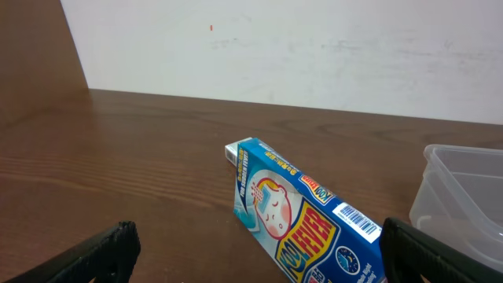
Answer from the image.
whats the distance gripper tips -> the container at (457, 211)
In cm, please. No need to be exact. Answer in JSON.
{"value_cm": 22}
